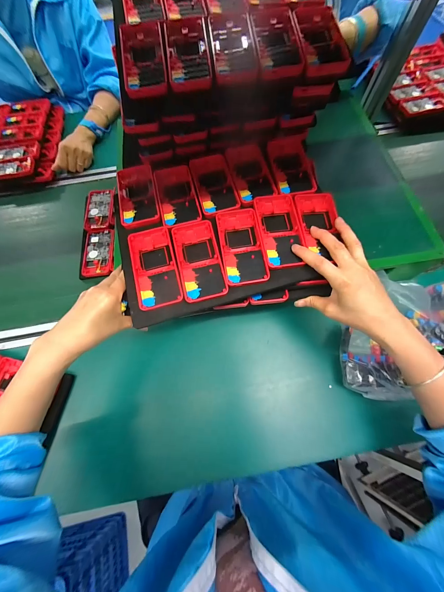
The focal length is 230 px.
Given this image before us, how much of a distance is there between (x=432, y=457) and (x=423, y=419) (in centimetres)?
4.4

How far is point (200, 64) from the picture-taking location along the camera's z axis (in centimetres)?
34.5

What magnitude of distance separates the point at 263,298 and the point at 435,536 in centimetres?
31.6

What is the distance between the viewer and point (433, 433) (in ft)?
0.972

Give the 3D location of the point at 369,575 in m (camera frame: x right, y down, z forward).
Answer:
(0.154, 0.292, 0.240)

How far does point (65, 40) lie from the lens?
2.395 feet

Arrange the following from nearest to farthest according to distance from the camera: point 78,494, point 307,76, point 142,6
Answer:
point 307,76 → point 142,6 → point 78,494

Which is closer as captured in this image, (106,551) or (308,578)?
(308,578)

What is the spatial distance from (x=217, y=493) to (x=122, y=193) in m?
0.581

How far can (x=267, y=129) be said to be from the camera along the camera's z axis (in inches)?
16.29

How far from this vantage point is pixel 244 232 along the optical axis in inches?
14.41

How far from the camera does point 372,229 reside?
1.467 ft

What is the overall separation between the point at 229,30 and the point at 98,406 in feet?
2.364

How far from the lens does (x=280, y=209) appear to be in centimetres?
36.7

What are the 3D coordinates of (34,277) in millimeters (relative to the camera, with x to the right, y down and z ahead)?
(-828, -83, 1011)

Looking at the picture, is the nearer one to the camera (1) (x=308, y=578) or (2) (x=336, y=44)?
(1) (x=308, y=578)

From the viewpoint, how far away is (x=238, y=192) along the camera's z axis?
38.2 centimetres

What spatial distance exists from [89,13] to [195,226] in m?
0.908

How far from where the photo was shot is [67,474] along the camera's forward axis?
43.4 centimetres

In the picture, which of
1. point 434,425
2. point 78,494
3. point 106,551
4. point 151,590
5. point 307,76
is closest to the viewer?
point 151,590

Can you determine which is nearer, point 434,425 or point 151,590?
point 151,590

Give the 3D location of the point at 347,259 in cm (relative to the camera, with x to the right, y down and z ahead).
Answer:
(17.2, -5.0, 31.5)

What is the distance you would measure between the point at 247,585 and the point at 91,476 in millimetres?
386
